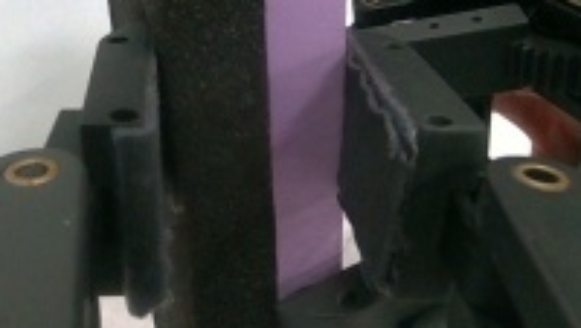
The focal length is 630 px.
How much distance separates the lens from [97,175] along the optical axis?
0.079m

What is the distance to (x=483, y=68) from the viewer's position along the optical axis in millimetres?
162

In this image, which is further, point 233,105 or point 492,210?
point 233,105

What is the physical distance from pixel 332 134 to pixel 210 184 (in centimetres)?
2.3

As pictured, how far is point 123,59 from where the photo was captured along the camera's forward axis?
0.094 m

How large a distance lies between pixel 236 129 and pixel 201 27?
0.017 metres

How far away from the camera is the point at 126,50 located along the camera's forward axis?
3.81 inches

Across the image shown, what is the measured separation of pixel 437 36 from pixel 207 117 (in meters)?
0.078

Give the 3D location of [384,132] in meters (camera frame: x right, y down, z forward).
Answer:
(0.013, -0.005, 0.093)

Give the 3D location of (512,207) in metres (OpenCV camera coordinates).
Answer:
(0.025, 0.005, 0.075)

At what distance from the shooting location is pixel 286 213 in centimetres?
10.8

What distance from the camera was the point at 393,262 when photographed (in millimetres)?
91

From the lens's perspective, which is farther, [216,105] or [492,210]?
[216,105]

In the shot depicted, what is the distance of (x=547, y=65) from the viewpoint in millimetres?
156

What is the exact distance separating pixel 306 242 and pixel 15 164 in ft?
0.172

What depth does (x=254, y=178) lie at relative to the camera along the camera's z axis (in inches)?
4.14

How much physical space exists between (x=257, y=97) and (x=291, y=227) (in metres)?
0.023

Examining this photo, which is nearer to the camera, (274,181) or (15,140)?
(274,181)

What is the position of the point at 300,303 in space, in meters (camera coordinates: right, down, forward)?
(0.001, 0.024, 0.109)

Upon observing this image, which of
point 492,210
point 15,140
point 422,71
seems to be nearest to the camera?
point 492,210

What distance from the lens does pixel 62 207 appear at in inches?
2.65

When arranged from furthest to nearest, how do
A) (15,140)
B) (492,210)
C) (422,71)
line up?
(15,140)
(422,71)
(492,210)
